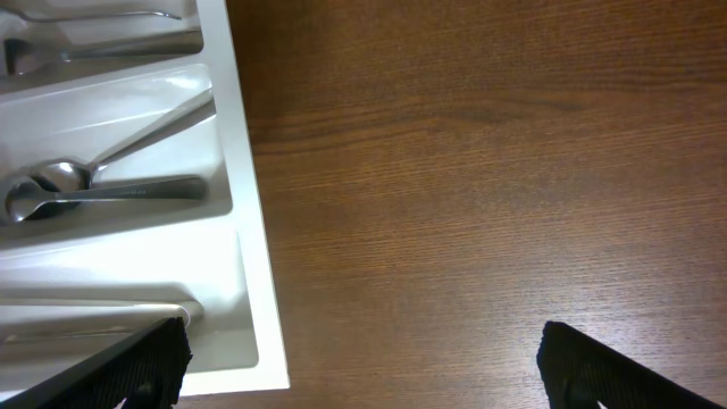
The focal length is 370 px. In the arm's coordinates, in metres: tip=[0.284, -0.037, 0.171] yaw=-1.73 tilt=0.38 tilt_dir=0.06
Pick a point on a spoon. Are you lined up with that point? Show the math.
Spoon: at (28, 197)
Going straight down, the gripper lands at: (382, 235)
Gap right in the picture ~ -0.287 m
Gap up in the picture ~ 0.028 m
Picture right, in the arm's axes = (cos(yaw), sin(yaw)) = (cos(-1.73), sin(-1.73)) = (-0.159, -0.987)
Picture up, in the arm's axes = (-sin(yaw), cos(yaw)) = (0.987, -0.159)
Move = gap right * picture right + gap up * picture up = -0.287 * (-0.159, -0.987) + 0.028 * (0.987, -0.159) = (0.073, 0.279) m
New position = tip + move = (0.284, -0.037) + (0.073, 0.279) = (0.357, 0.242) m
Length of the move = sqrt(0.073**2 + 0.279**2) = 0.288 m
Lined up (within 0.02 m)? 0.288 >= 0.02, so no
